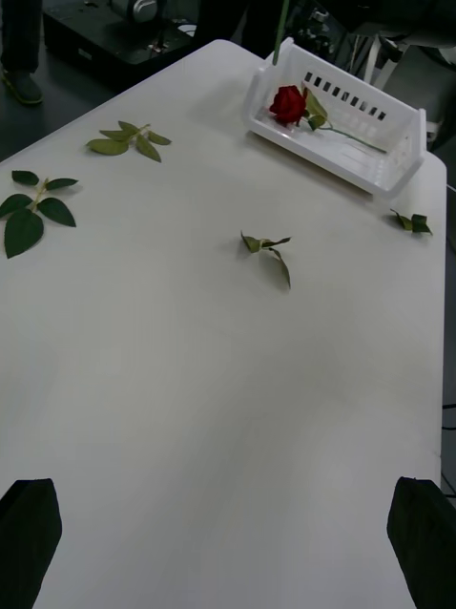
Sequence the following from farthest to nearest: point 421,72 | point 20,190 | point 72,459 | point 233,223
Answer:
point 421,72
point 233,223
point 20,190
point 72,459

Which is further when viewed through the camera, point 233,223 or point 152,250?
point 233,223

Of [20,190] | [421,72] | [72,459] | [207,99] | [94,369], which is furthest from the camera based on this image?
[421,72]

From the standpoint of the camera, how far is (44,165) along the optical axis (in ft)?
1.814

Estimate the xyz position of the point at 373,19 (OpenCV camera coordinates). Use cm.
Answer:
(12.8, -25.2, 32.8)

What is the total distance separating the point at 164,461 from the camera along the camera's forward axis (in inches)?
14.83

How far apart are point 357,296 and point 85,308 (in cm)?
41.3

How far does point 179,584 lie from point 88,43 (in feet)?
8.017

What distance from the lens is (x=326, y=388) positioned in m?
0.488

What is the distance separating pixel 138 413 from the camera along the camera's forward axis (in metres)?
0.395

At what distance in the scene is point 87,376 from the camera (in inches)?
15.75

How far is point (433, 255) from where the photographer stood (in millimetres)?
750

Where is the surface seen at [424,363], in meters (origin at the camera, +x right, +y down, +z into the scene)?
(0.302, 0.090, 0.571)

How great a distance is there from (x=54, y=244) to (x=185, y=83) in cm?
55.5

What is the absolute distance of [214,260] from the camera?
553mm

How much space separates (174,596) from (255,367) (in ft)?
0.800

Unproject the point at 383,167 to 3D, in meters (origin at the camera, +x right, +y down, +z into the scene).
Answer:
(0.362, -0.319, 0.865)

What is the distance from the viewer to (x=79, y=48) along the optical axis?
2024 millimetres

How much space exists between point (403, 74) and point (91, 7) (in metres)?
1.813

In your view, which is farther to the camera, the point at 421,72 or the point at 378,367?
the point at 421,72

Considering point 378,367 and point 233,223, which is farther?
point 233,223

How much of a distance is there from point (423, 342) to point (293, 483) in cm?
33.5

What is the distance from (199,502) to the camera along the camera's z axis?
366mm
